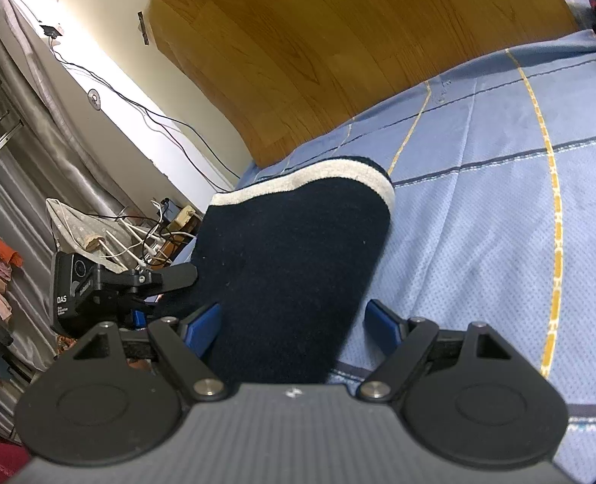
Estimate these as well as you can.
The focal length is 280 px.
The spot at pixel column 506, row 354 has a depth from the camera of six centimetres.
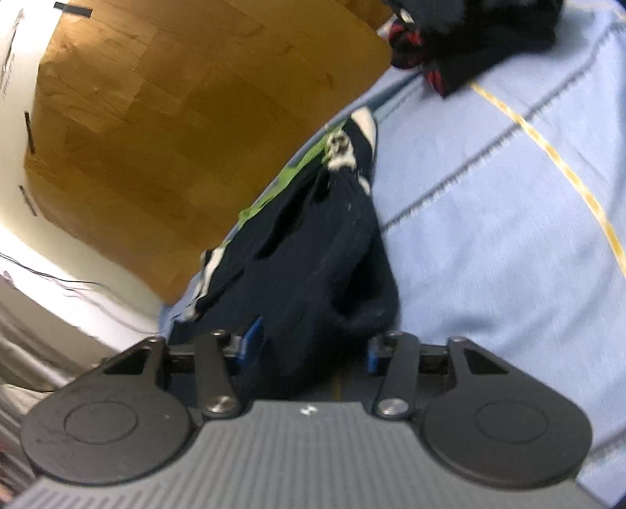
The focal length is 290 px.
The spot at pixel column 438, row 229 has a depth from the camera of sixteen centimetres.
